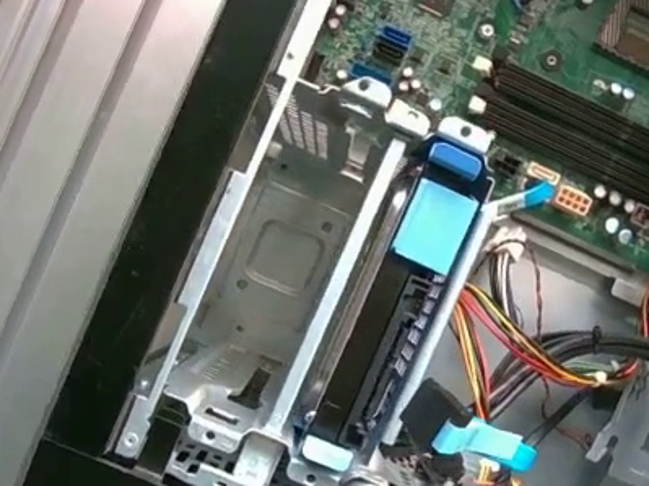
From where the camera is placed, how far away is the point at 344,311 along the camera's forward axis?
218 millimetres

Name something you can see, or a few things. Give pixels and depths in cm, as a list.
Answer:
- disk (384,327): 21.4 cm

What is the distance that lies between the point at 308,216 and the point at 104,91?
13.4 centimetres

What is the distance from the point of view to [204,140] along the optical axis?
195 millimetres

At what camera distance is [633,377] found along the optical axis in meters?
0.30

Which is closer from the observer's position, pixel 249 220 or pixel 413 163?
pixel 413 163

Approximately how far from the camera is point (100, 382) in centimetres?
19.3

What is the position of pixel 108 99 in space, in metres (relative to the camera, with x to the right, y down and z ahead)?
(-0.121, -0.080, 0.374)

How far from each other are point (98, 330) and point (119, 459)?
1.61 inches

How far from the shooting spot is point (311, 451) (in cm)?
20.2

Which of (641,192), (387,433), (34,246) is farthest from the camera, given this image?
(34,246)

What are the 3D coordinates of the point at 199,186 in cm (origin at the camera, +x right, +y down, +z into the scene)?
(-3.7, -1.7, 19.5)

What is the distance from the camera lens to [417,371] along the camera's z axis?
219 mm

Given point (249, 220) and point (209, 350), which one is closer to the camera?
point (209, 350)

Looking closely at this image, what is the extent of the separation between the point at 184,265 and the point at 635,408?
0.780ft

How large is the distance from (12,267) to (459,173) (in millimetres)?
277

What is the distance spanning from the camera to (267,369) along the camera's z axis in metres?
0.33

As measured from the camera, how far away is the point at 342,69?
353 millimetres
